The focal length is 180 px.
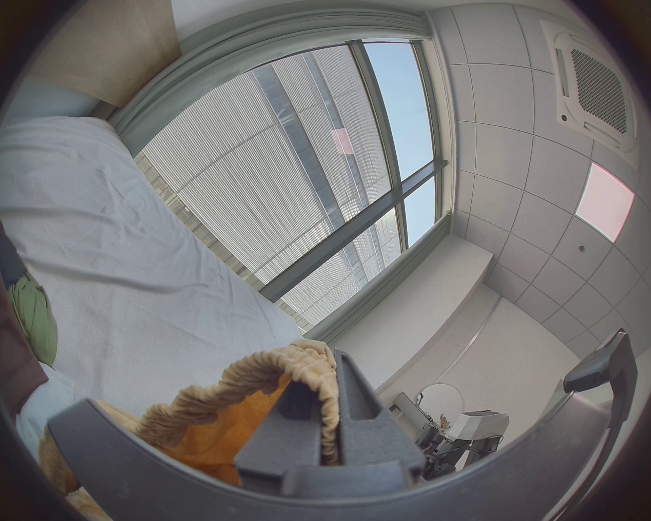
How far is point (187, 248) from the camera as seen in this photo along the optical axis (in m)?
0.680

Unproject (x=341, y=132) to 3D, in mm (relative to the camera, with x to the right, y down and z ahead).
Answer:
(123, -986, 1158)

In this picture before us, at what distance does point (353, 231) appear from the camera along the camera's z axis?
5.051ft

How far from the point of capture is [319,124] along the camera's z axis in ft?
3.443

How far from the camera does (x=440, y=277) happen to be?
209.7cm

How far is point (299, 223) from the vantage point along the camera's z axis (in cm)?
137.1

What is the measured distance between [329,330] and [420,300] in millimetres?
1201

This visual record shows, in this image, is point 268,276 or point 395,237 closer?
point 268,276

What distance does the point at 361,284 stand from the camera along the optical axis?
83.74 inches

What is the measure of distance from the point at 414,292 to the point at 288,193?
191.6 cm

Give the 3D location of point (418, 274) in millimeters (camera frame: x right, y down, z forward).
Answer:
(1293, 181, 2266)

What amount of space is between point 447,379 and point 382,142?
9.814 feet

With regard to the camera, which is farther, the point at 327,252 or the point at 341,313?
the point at 341,313

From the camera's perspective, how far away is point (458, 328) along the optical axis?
217.7 cm

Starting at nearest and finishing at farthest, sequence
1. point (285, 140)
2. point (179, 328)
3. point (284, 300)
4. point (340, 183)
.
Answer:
1. point (179, 328)
2. point (285, 140)
3. point (340, 183)
4. point (284, 300)

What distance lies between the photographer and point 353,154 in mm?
1309

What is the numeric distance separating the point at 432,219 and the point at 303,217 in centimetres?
207.1

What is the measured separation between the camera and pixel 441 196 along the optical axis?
85.83 inches

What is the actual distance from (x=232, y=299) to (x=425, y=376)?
8.656 ft

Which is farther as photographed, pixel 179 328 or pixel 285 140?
pixel 285 140

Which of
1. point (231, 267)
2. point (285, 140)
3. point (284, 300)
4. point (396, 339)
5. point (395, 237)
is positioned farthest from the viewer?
point (395, 237)

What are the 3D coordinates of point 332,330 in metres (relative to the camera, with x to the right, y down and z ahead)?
(0.075, 0.783, 1.917)

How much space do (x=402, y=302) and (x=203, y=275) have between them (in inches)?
84.15
